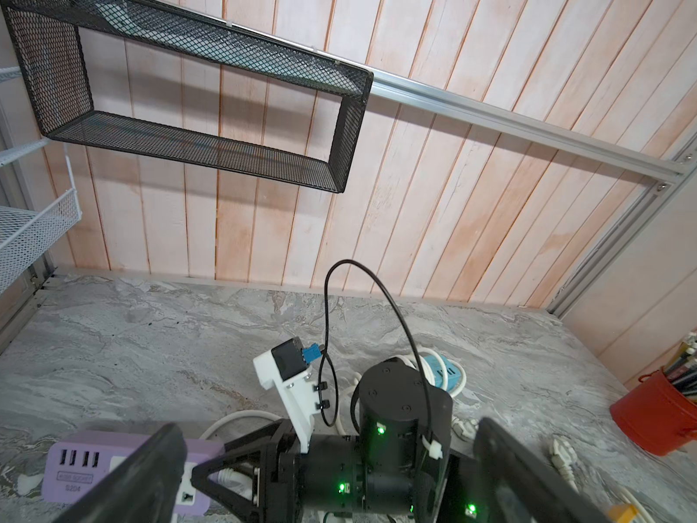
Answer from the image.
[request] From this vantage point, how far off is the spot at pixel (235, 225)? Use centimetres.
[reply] The depth is 51.5 cm.
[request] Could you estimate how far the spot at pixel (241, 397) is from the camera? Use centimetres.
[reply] 39.1 cm or so.
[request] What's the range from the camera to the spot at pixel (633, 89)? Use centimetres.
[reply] 56.1 cm from the camera.
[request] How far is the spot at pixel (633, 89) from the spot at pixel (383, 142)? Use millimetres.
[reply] Around 458 mm, point to point.
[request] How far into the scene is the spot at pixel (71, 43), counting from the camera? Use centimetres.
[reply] 30.7 cm.
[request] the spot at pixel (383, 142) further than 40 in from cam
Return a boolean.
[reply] false
